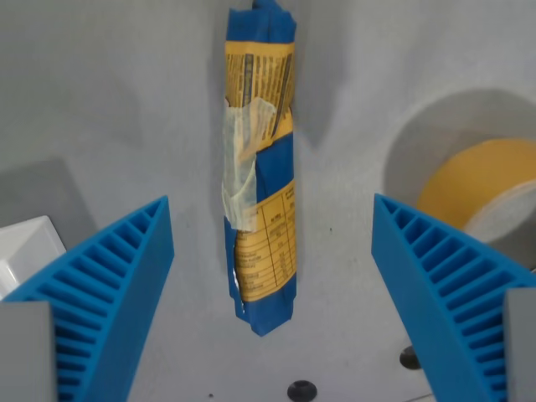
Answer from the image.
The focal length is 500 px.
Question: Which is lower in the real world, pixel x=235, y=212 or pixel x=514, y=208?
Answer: Pixel x=514, y=208

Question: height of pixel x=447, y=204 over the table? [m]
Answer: 0.027 m

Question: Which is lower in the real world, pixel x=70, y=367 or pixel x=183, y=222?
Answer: Pixel x=183, y=222

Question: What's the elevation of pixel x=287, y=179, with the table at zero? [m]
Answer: 0.017 m

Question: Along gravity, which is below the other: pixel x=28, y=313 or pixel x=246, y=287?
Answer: Pixel x=246, y=287

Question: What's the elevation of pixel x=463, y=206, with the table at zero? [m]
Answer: 0.039 m

